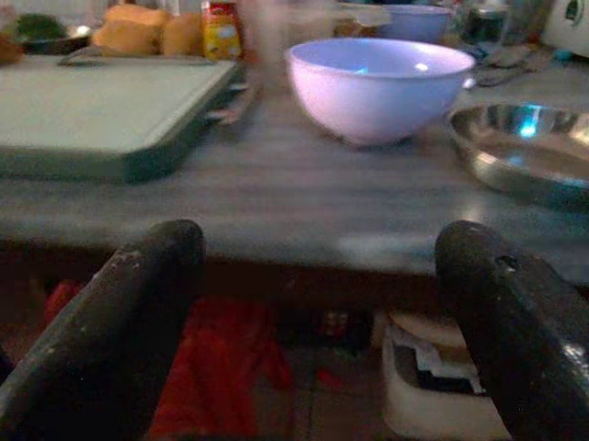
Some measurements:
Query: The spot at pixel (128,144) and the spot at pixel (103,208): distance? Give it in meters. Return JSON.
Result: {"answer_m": 0.047}
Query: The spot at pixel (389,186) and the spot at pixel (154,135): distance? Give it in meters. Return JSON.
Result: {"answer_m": 0.154}
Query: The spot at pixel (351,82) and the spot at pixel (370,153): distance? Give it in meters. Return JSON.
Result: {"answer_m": 0.052}
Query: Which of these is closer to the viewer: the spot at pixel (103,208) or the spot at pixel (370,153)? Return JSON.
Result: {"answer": "spot at pixel (103,208)"}
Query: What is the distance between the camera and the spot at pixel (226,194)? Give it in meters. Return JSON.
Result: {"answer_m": 0.222}
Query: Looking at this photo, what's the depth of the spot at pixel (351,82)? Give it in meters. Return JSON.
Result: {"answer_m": 0.244}
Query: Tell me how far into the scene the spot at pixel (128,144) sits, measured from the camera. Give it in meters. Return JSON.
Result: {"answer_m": 0.229}
